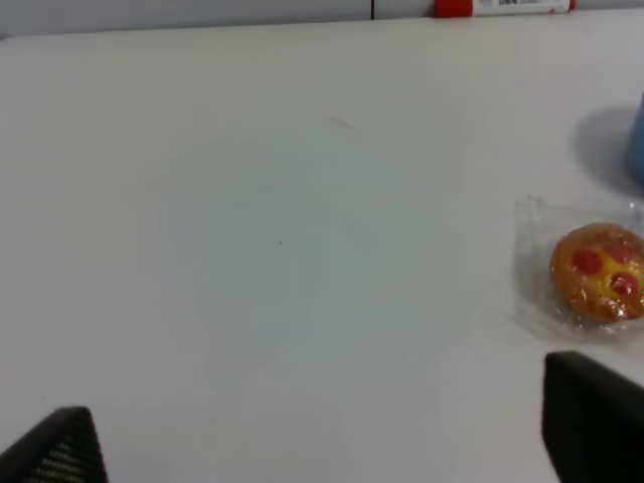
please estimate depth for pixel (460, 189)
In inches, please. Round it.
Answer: 19 in
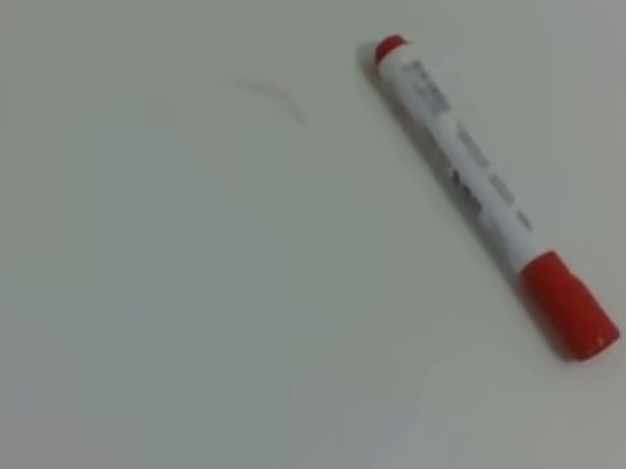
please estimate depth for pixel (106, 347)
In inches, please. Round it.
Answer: 18 in
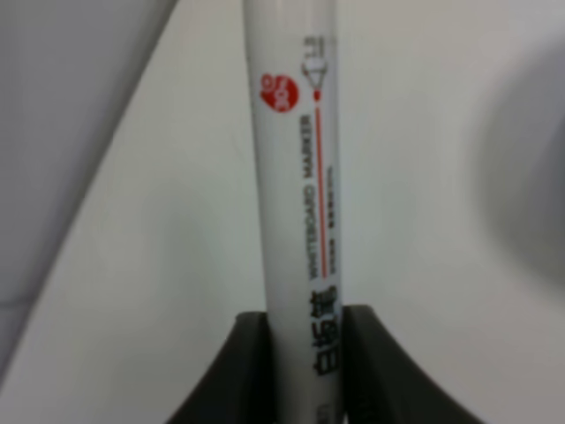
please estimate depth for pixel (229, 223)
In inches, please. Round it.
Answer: 10 in
